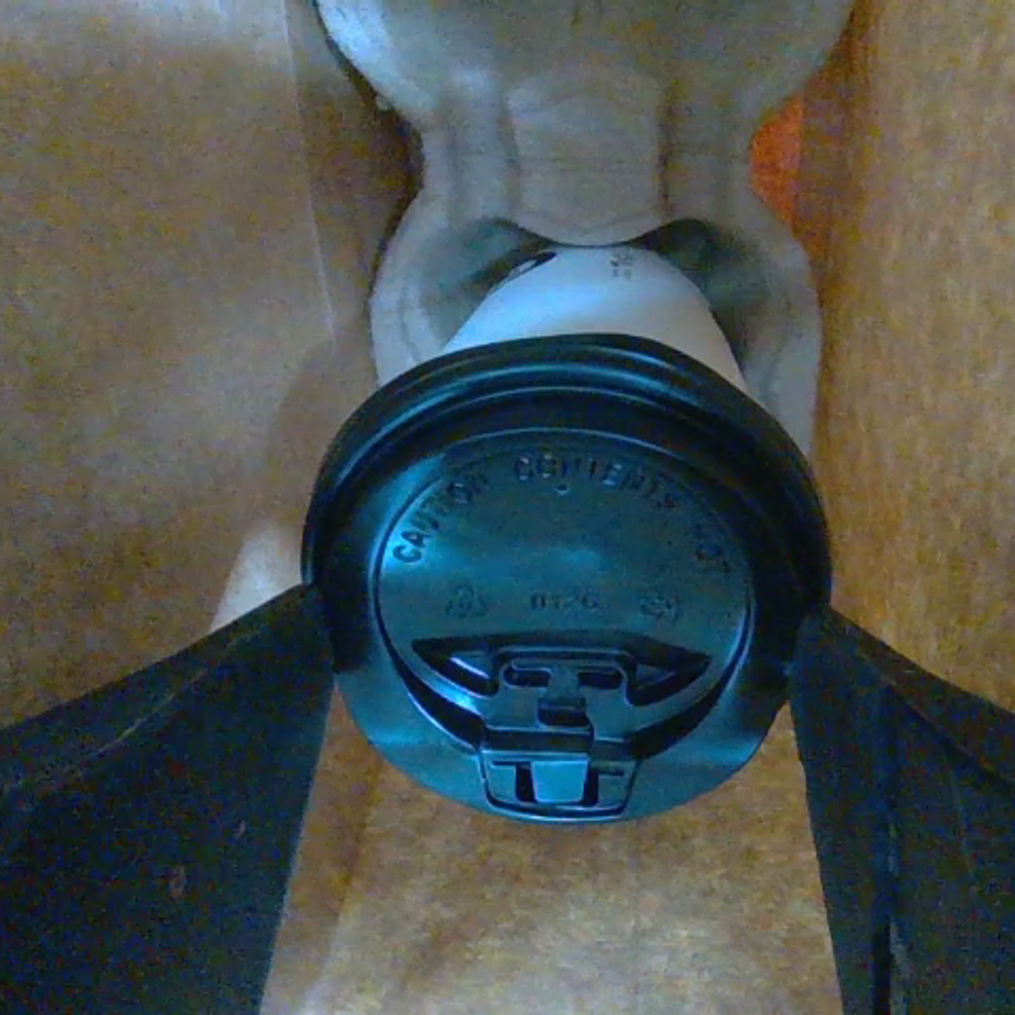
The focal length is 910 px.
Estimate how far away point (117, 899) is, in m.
0.082
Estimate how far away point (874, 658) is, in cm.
11.1
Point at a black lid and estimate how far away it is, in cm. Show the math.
Pixel: (569, 544)
Endpoints: (307, 578), (825, 578)
Size in pixels = 825 − 307 = 518 px
True size ≈ 8.0 cm
Distance = focal length × true size / size in pixels = 910 × 8.0 / 518 = 14.1 cm
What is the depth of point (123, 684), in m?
0.102
